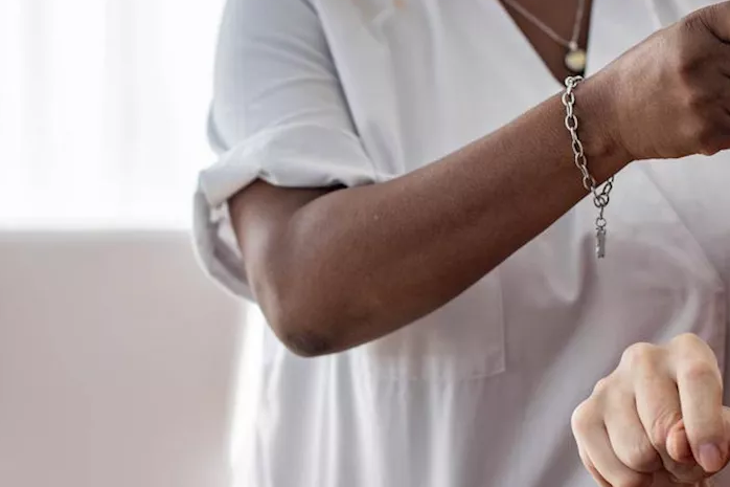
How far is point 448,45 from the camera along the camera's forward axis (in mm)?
1377

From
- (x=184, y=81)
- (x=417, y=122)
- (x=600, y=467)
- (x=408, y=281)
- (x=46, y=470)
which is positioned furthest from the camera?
(x=184, y=81)

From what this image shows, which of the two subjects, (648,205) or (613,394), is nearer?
(613,394)

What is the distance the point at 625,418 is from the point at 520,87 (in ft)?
1.70

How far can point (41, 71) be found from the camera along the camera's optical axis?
267 cm

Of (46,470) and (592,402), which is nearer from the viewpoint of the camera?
(592,402)

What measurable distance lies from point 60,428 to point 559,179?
132cm

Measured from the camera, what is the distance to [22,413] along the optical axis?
2.21 m

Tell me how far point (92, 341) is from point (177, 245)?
195 mm

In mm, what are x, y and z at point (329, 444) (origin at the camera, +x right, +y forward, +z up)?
(-32, 1333, -181)

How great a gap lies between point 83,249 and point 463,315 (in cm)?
108

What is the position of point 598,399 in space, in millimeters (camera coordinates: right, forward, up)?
(148, 940, -99)

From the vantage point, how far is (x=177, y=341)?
7.37 feet

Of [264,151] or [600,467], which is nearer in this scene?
[600,467]

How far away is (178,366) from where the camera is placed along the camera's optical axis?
7.35 ft

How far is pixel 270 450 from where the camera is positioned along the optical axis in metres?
1.38

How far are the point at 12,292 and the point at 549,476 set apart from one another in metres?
1.17

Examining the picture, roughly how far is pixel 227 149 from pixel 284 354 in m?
0.20

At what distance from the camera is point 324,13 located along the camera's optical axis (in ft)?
4.44

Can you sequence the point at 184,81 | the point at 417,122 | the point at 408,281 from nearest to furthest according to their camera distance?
the point at 408,281, the point at 417,122, the point at 184,81

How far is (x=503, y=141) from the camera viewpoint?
3.56 feet

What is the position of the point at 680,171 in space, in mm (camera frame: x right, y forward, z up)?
(283, 1347, 65)

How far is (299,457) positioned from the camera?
4.51 feet
